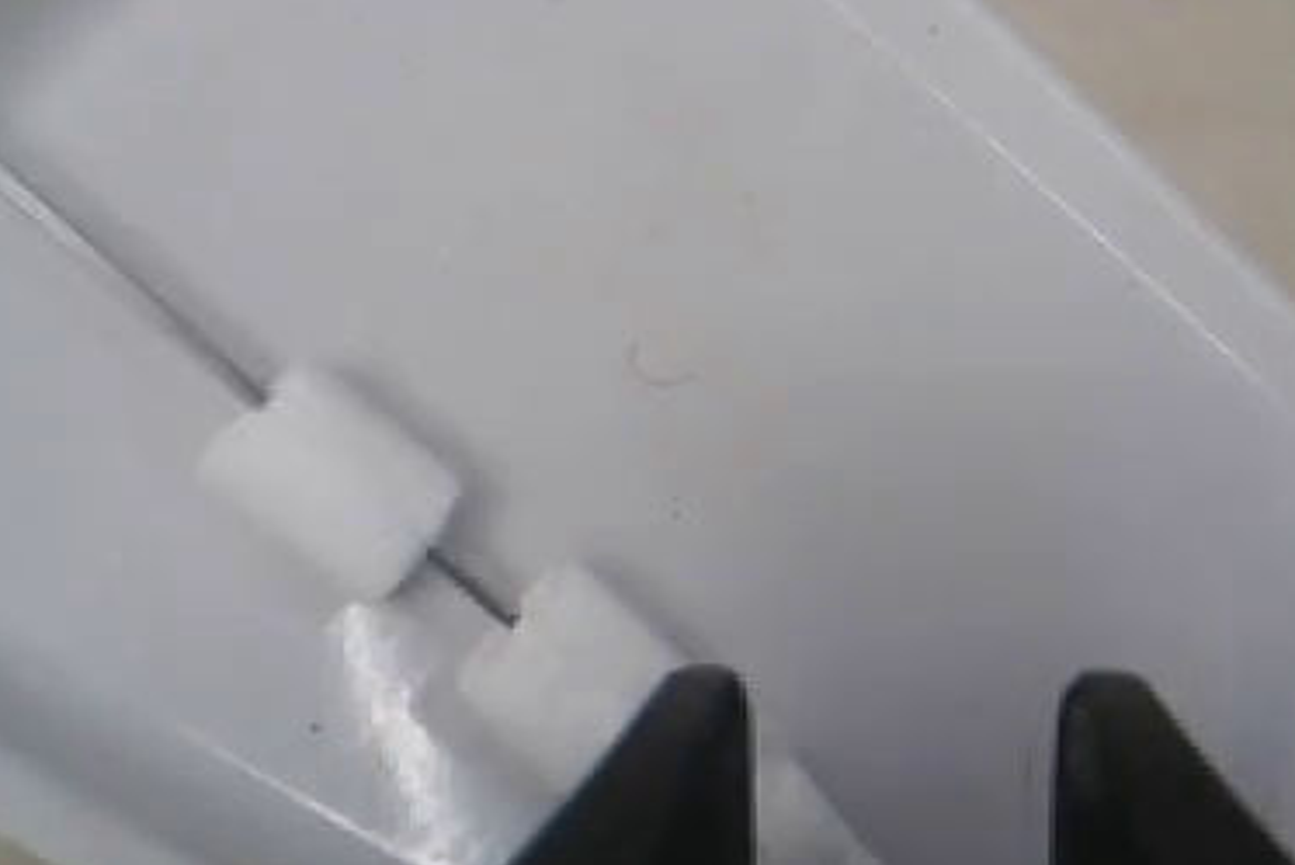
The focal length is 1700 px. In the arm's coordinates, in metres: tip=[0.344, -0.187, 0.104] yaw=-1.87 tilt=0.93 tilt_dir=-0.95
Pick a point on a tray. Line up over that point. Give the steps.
Tray: at (432, 12)
Going straight down, the gripper lands at: (318, 846)
Offset right in the picture: about 0.007 m
Offset up in the picture: about 0.114 m
Picture right, in the arm's axes = (cos(yaw), sin(yaw)) = (cos(-1.87), sin(-1.87)) = (-0.295, -0.956)
Picture up, in the arm's axes = (-sin(yaw), cos(yaw)) = (0.956, -0.295)
Move = offset right * picture right + offset up * picture up = 0.007 * (-0.295, -0.956) + 0.114 * (0.956, -0.295) = (0.107, -0.040) m
Target = tip + move = (0.344, -0.187) + (0.107, -0.040) = (0.451, -0.227) m
Length of the move = sqrt(0.107^2 + (-0.040)^2) = 0.114 m
Lined up to begin with (within 0.02 m)? 0.114 >= 0.02, so no
